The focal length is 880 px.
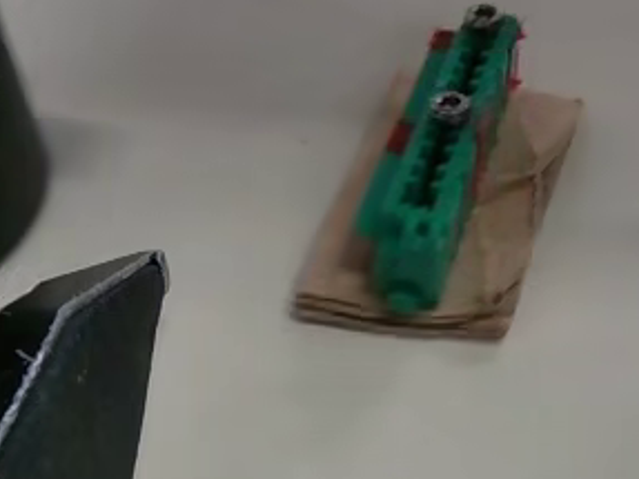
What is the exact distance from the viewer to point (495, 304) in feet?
0.353

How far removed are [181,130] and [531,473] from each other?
73 millimetres

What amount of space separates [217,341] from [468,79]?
50mm

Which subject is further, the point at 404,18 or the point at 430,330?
the point at 404,18

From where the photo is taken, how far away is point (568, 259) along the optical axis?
4.51 inches

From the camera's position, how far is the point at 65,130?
0.138 meters

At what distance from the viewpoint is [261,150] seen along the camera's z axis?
13.2 cm

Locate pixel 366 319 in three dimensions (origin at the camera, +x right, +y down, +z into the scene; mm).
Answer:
(6, 10, 109)

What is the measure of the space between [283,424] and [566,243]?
4.5cm

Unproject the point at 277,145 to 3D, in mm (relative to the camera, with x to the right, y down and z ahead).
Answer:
(-6, -14, 132)

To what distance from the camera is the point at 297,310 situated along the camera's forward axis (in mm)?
112

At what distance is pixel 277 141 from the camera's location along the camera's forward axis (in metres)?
0.133

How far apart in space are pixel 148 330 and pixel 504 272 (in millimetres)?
44

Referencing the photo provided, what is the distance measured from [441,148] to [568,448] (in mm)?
41

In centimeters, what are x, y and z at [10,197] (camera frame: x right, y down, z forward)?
(-4.1, -0.6, 12.0)

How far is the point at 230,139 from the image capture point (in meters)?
0.134

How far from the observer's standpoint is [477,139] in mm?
113

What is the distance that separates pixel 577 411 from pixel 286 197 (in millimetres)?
50

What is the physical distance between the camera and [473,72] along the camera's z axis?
0.125 m
